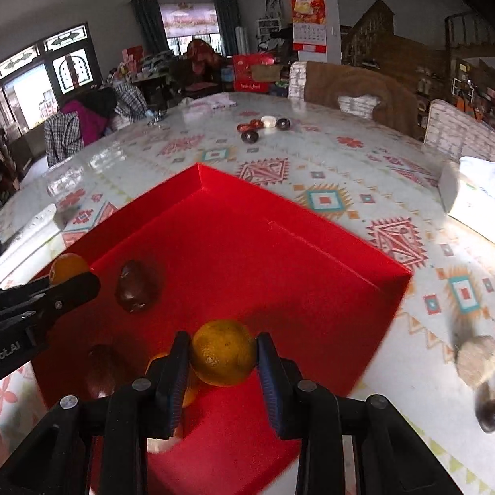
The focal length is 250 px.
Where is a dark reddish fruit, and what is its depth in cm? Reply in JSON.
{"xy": [137, 286], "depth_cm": 16.7}
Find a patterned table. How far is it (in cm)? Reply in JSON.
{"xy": [344, 167], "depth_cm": 28.5}
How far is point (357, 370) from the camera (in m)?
0.13
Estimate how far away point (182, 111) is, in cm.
55.9
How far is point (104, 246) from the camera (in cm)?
22.2
